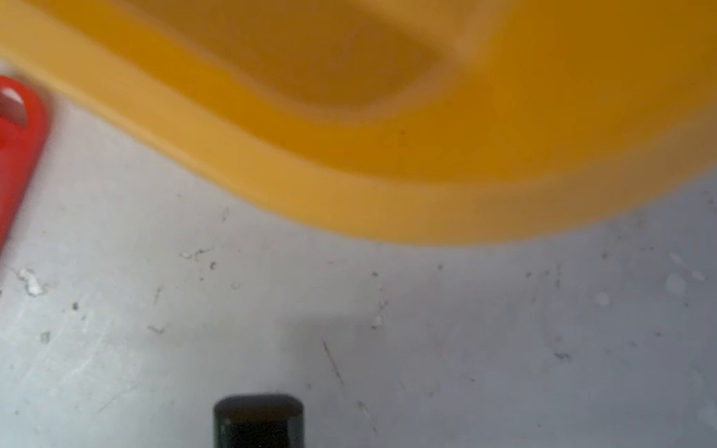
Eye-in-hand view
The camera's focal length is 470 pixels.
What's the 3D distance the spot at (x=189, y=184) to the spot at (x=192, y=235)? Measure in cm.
about 1.1 centimeters

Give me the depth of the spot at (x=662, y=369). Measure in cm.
about 13.9 centimeters

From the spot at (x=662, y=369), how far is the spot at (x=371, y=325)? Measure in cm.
about 7.6 centimeters

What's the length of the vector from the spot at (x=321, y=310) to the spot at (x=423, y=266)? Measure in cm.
about 2.7 centimeters

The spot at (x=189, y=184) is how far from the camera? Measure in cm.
about 10.6 centimeters

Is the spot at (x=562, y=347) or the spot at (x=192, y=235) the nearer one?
the spot at (x=192, y=235)

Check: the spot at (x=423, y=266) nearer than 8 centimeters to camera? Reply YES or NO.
NO

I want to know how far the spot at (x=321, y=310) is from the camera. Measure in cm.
about 11.6 centimeters

